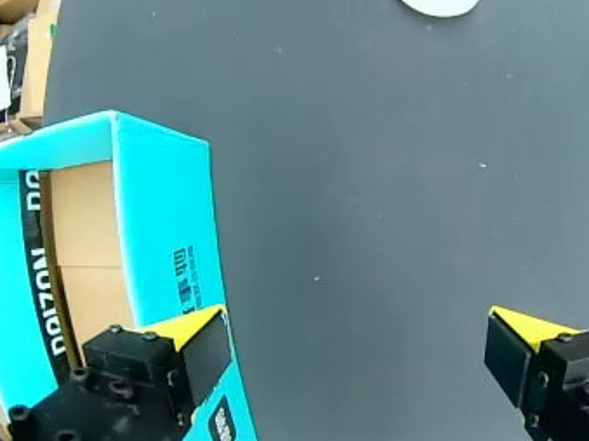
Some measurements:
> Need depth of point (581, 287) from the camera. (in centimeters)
28.4
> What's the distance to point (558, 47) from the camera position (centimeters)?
26.2
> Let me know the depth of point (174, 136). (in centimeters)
26.0
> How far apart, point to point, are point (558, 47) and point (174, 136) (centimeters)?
36.3
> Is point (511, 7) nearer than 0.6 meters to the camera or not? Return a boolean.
True
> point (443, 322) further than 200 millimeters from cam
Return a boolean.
True
